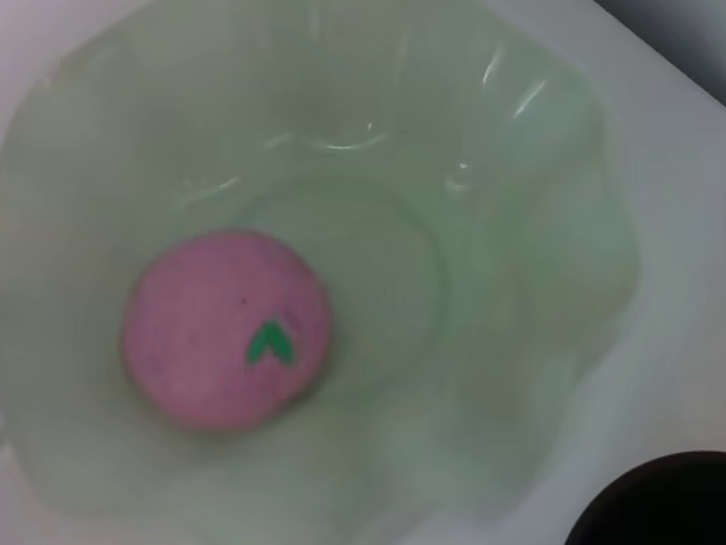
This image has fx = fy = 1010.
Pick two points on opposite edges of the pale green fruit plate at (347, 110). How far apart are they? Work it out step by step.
True size ≈ 21.0 cm
Opposite edges: (3, 145), (579, 374)
Apparent size = √((579 - 3)² + (374 - 145)²) = 620 px
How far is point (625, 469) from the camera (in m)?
0.36
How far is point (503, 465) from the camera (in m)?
0.36
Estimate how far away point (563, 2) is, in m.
0.44
